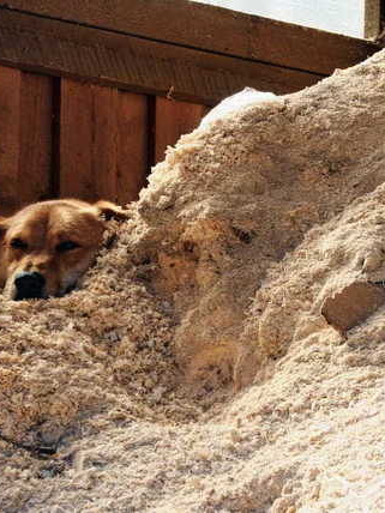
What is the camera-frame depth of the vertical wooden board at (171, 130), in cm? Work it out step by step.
Edges: (157, 96), (157, 163)
Physical span across the view ≈ 33.6 cm
Span in the image = 163 - 96 = 67 px
Focal length ≈ 1000 px
Depth = focal length * physical span / span in the image = 1000 * 33.6 / 67 = 501.5 cm
